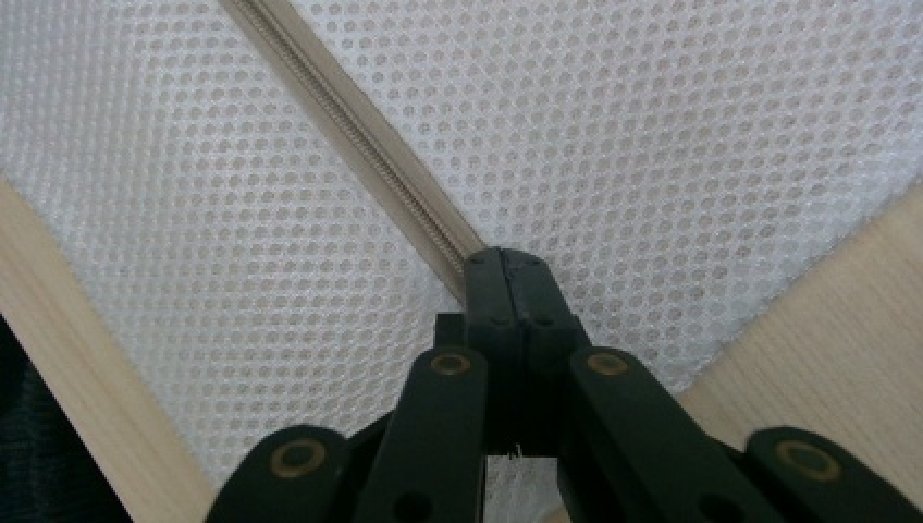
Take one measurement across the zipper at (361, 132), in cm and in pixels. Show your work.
True size ≈ 1.5 cm
Endpoints: (338, 152), (383, 115)
Size in pixels = √((383 - 338)² + (152 - 115)²) = 58 px
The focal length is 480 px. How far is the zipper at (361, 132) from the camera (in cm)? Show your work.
Distance = focal length × true size / size in pixels = 480 × 1.5 / 58 = 12.4 cm
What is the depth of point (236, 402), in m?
0.12
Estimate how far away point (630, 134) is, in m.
0.11
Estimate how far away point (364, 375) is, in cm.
10.2
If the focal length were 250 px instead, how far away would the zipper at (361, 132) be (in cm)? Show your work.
Distance = focal length × true size / size in pixels = 250 × 1.5 / 58 = 6.5 cm
